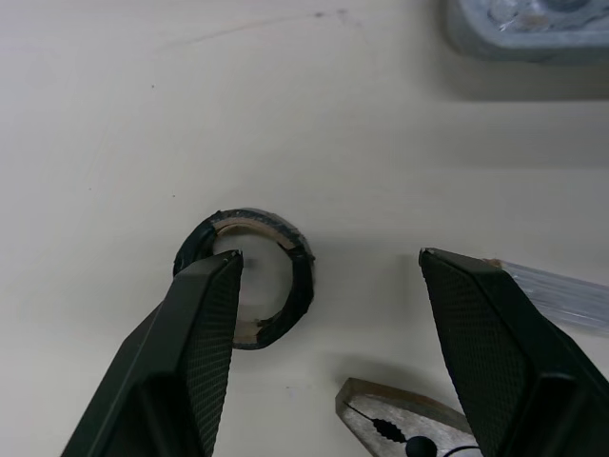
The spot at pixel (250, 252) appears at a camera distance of 0.117 m.
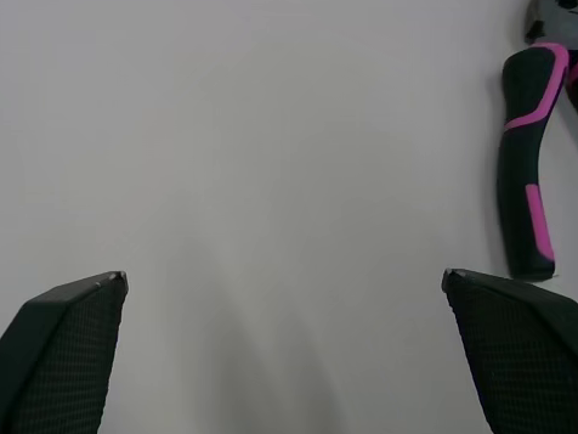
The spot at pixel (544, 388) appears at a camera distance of 0.071 m.
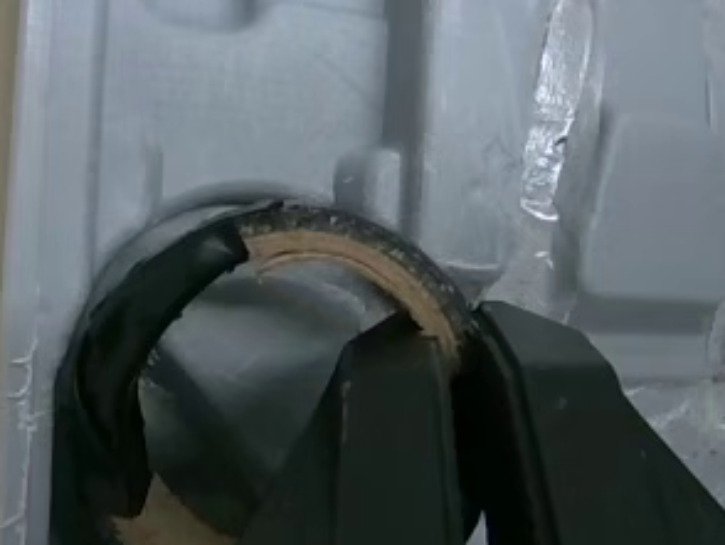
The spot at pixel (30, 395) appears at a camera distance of 0.088 m.
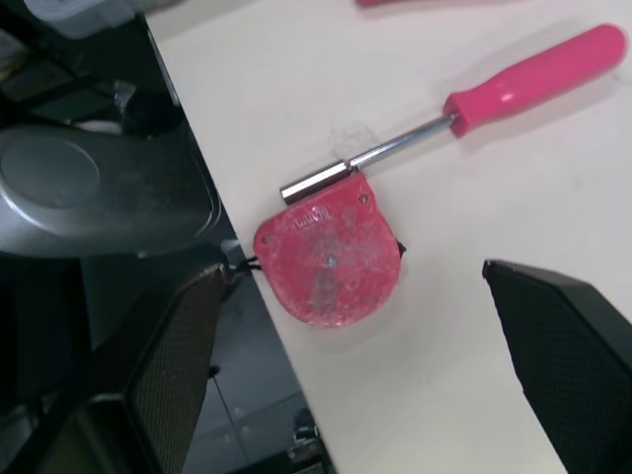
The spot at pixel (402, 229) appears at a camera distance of 0.193 m.
